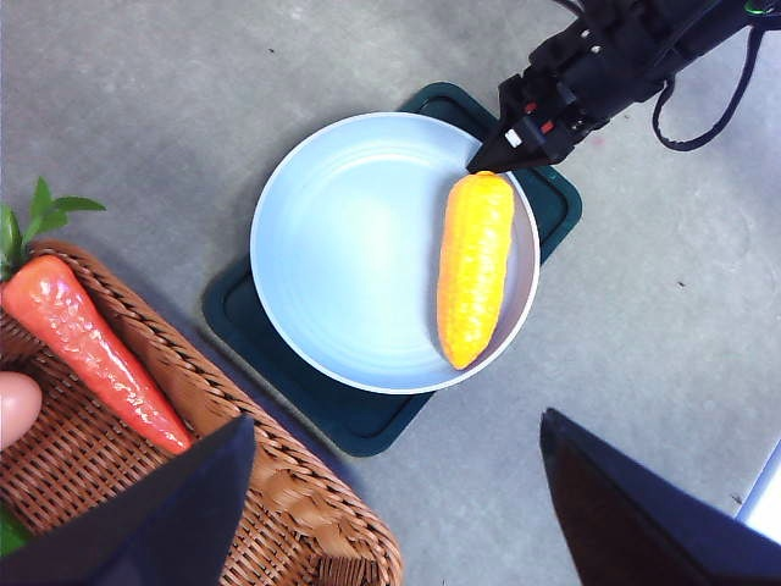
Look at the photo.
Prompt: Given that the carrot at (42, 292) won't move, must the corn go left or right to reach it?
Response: Left.

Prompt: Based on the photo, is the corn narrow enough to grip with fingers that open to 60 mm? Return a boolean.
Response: True

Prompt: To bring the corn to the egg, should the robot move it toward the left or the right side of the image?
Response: Left.

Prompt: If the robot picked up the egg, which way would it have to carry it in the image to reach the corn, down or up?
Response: Up.

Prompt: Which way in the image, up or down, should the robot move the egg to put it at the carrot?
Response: Up.

